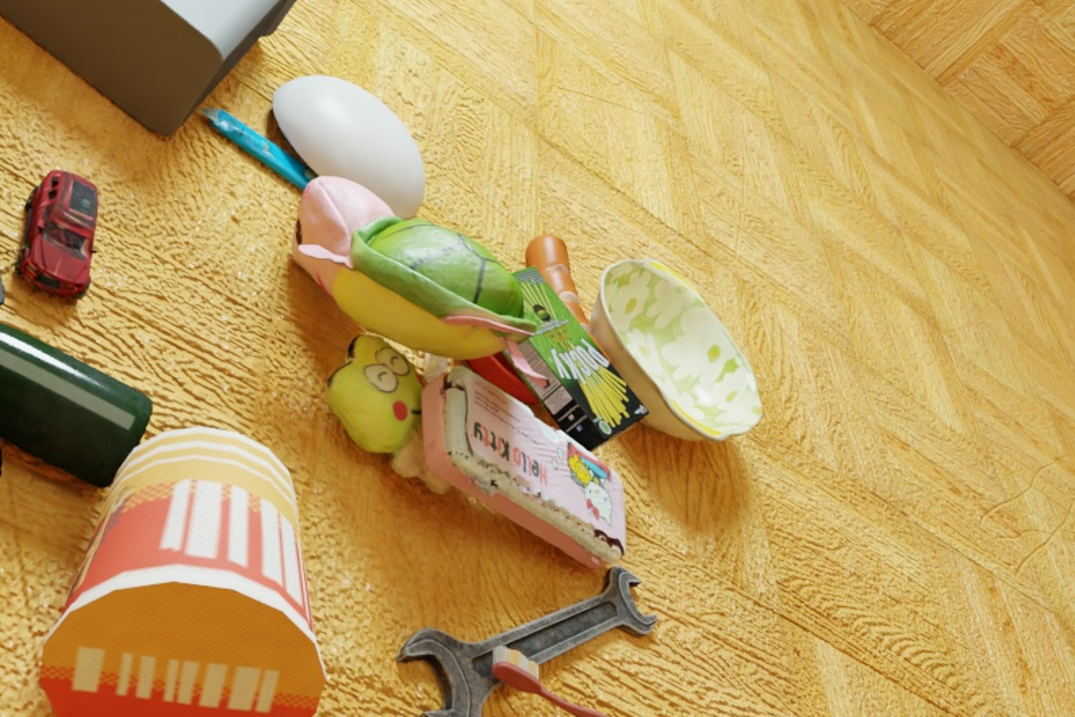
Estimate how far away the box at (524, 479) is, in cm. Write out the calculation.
Endpoints: (421, 402), (626, 535)
Physical size ≈ 16.7 cm
Size in the image = √((626 - 421)² + (535 - 402)²) = 244 px
Focal length ≈ 1240 px
Depth = focal length × physical size / size in the image = 1240 × 16.7 / 244 = 84.9 cm
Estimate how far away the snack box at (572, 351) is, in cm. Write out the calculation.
Endpoints: (514, 274), (630, 426)
Physical size ≈ 14.6 cm
Size in the image = √((630 - 514)² + (426 - 274)²) = 191 px
Depth = focal length × physical size / size in the image = 1240 × 14.6 / 191 = 94.8 cm
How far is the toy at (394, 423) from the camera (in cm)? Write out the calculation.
Endpoints: (358, 335), (447, 492)
Physical size ≈ 12.0 cm
Size in the image = √((447 - 358)² + (492 - 335)²) = 180 px
Depth = focal length × physical size / size in the image = 1240 × 12.0 / 180 = 82.7 cm
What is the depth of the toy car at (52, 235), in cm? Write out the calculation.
Endpoints: (68, 172), (50, 293)
Physical size ≈ 7.3 cm
Size in the image = √((68 - 50)² + (293 - 172)²) = 122 px
Depth = focal length × physical size / size in the image = 1240 × 7.3 / 122 = 74.2 cm
